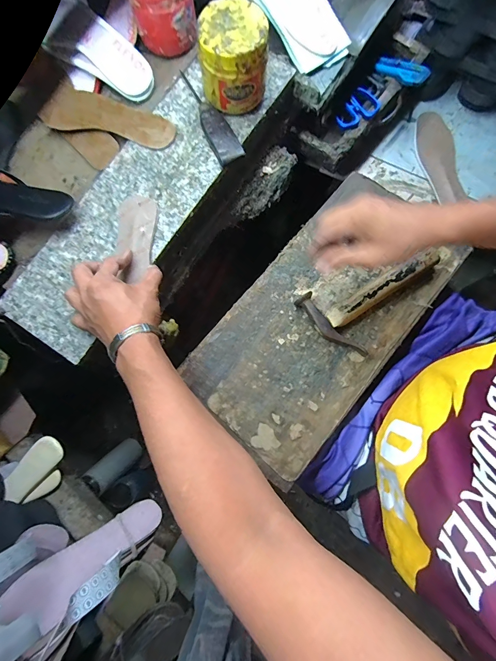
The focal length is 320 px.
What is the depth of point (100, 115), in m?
0.50
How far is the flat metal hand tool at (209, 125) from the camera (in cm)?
49.7
